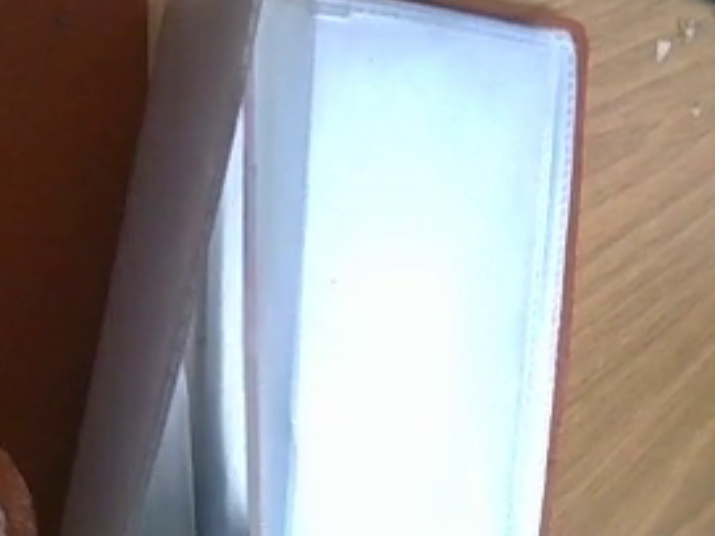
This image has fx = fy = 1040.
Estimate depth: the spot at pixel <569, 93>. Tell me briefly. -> Depth: 178 millimetres.
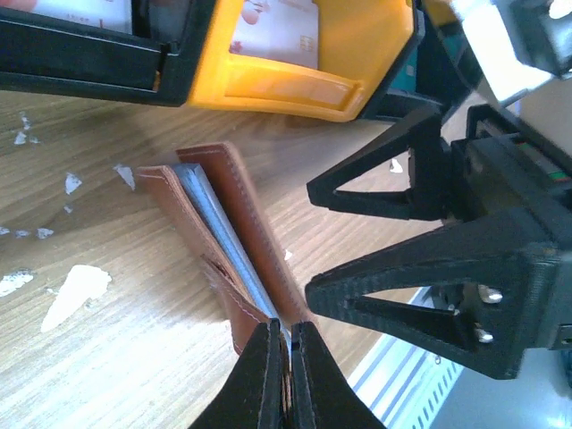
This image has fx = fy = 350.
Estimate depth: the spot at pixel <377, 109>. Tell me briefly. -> Depth: 243 millimetres.
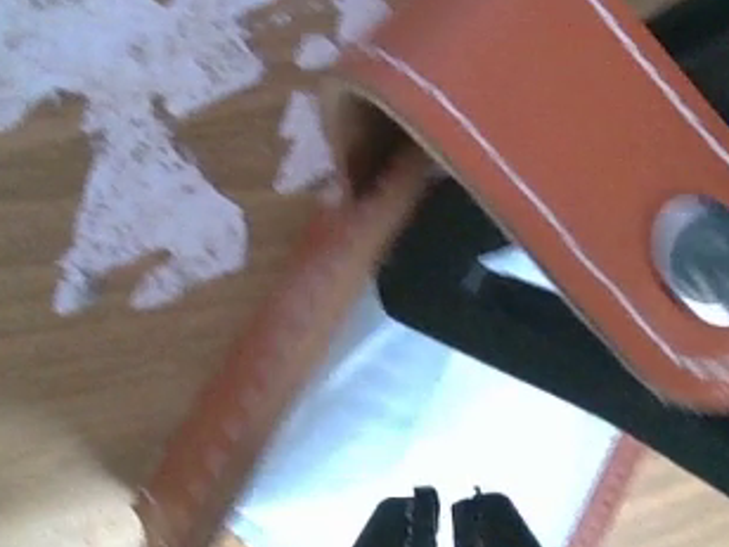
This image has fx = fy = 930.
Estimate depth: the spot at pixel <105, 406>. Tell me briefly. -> Depth: 150 millimetres.
